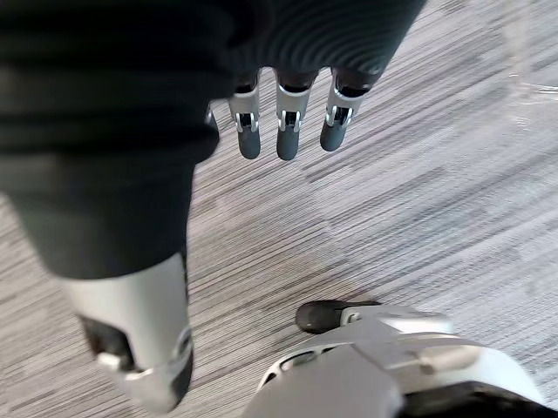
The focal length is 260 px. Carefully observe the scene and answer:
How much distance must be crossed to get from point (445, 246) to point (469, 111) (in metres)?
0.285

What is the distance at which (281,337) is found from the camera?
539 millimetres

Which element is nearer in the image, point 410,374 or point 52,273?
point 52,273

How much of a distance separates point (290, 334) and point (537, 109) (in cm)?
66.8

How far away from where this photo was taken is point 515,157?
0.505 meters

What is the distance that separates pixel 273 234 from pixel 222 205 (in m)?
0.138

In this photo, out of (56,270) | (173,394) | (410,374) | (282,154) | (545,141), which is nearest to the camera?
(56,270)

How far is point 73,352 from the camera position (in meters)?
0.595

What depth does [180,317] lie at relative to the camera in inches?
3.20

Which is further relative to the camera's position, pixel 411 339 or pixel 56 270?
pixel 411 339

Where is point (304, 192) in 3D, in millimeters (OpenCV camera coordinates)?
(71, -58, 575)

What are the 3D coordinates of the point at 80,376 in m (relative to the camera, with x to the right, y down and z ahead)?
(-0.426, 0.351, 0.579)

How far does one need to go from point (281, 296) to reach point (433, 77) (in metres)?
0.568

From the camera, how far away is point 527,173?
19.56 inches

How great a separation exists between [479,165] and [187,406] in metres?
0.763

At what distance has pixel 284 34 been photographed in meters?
0.062

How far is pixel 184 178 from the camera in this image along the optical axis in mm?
64

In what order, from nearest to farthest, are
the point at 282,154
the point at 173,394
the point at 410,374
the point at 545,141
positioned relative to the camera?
the point at 173,394 < the point at 410,374 < the point at 282,154 < the point at 545,141

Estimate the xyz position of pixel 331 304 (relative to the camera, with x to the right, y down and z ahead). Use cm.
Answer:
(11.6, 16.6, 51.3)

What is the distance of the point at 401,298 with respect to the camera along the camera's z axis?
20.01 inches

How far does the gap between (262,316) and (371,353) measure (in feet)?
1.467

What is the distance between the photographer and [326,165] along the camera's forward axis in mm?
574

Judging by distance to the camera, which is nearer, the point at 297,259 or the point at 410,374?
the point at 410,374
